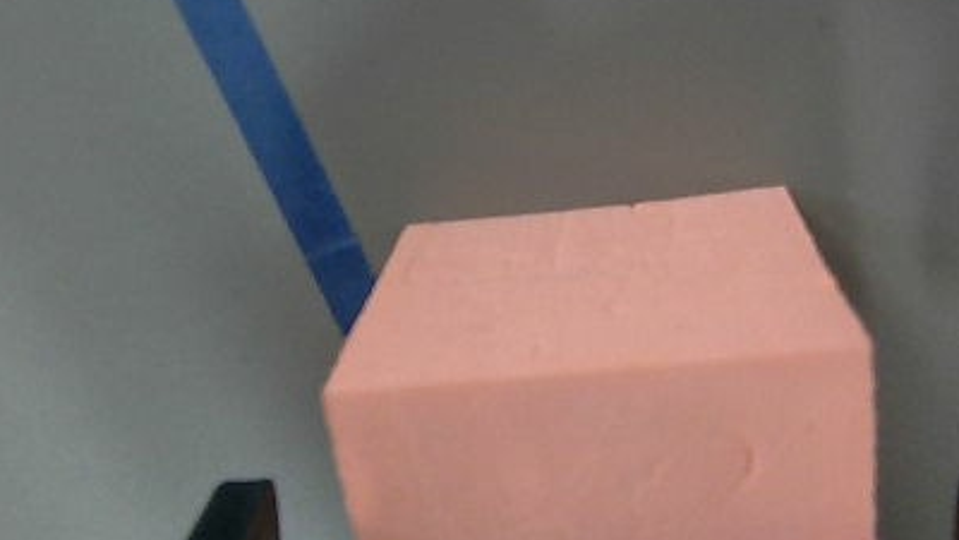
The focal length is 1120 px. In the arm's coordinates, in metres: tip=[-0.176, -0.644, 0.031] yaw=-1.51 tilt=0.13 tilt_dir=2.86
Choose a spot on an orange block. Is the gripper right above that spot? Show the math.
Orange block: pixel (598, 414)
Spot straight below the gripper: (615, 500)
Error right in the image ≈ -0.001 m
Error up in the image ≈ 0.027 m
Image right, in the arm's axes = (cos(yaw), sin(yaw)) = (cos(-1.51), sin(-1.51)) = (0.061, -0.998)
Image up, in the arm's axes = (-sin(yaw), cos(yaw)) = (0.998, 0.061)
Move = error right × image right + error up × image up = -0.001 × (0.061, -0.998) + 0.027 × (0.998, 0.061) = (0.027, 0.003) m
Target = tip + move = (-0.176, -0.644) + (0.027, 0.003) = (-0.149, -0.641) m
Distance to move = √(0.027² + 0.003²) = 0.027 m
Lined up (within 0.02 m)? 0.027 ≥ 0.02, so no
